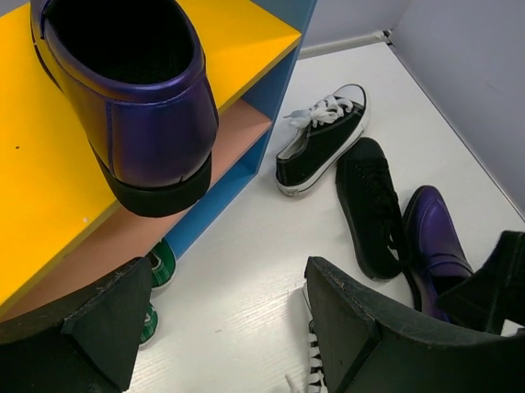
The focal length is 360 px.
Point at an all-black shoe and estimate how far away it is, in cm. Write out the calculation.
Location: (367, 196)
Edge pixels: (353, 147), (391, 277)
Size in pixels = √((391 - 353)² + (277 - 147)²) = 135 px
True size ≈ 22.3 cm
Distance from the camera = focal length × true size / size in pixels = 360 × 22.3 / 135 = 59.5 cm
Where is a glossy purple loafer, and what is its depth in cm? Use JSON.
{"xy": [124, 58], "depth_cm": 26.6}
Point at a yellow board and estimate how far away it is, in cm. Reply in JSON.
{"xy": [28, 193], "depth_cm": 24.7}
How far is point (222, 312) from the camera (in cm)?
50.3
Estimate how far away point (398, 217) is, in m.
0.548
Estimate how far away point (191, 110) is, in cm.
19.0
